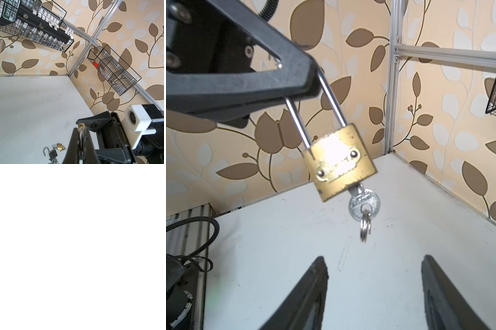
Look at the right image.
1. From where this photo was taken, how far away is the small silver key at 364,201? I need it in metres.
~0.092m
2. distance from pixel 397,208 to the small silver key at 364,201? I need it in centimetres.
~53.7cm
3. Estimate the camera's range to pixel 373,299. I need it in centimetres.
~39.0cm
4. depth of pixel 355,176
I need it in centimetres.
~8.7cm
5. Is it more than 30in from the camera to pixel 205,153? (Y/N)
N
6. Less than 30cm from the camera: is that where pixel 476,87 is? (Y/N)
N
